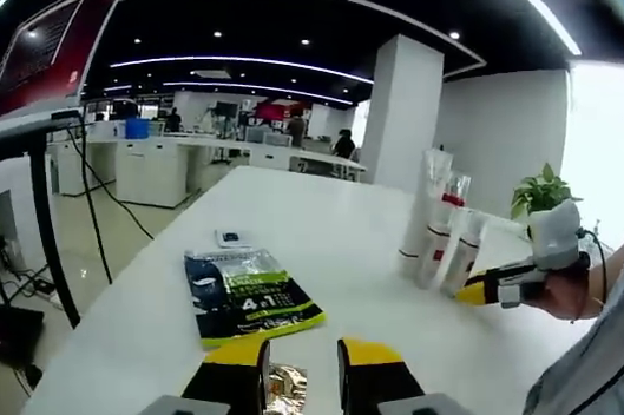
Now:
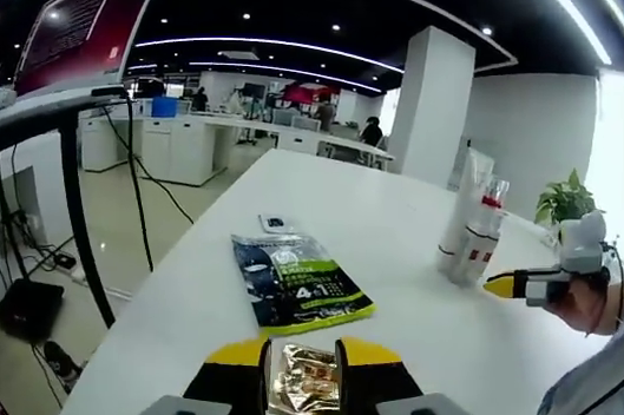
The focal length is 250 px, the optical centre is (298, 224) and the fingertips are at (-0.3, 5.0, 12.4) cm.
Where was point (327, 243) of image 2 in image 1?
[280, 255]
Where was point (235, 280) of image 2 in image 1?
[183, 293]
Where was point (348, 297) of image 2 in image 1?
[296, 307]
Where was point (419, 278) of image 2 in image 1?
[378, 284]
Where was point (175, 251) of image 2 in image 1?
[129, 268]
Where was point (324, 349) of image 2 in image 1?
[275, 362]
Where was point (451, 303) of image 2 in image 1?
[415, 306]
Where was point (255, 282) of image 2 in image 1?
[201, 295]
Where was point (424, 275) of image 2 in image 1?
[384, 280]
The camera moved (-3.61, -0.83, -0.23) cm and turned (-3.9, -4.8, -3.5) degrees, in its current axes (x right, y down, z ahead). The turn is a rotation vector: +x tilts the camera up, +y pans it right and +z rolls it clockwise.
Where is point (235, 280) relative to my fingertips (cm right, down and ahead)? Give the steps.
Match in image 1: (183, 293)
Lens distortion: too large to triangulate
Estimated depth ≈ 23.8 cm
Right of the camera ≈ -6.3 cm
Down from the camera ≈ 5.5 cm
Offset = (right, down, depth) - fingertips = (-6.3, 5.5, 23.8) - (-0.3, 5.0, 12.4) = (-6.0, 0.5, 11.4) cm
Would closing now pinch that exact spot? no
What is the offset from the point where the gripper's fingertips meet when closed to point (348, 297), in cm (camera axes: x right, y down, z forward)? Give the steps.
Match in image 1: (296, 307)
Lens distortion: small
Without the rotation = (296, 307) rotated by (3.9, 4.8, 3.5) degrees = (312, 289)
Disparity in x = 312 - 348 = -36 px
Pixels from centre = 312 - 298 = 14 px
Depth = (focal length * move right - pixels from centre * move ahead) / disparity = (250 * (-3.61) - 14 * (-0.23)) / (-36) = (-902.5 - (-3.22)) / (-36) = -899.28 / (-36) = 25.0 cm
Right of the camera ≈ 5.2 cm
Down from the camera ≈ 7.6 cm
Offset = (right, down, depth) - fingertips = (5.2, 7.6, 25.0) - (-0.3, 5.0, 12.4) = (5.5, 2.6, 12.6) cm
Would closing now pinch that exact spot? no
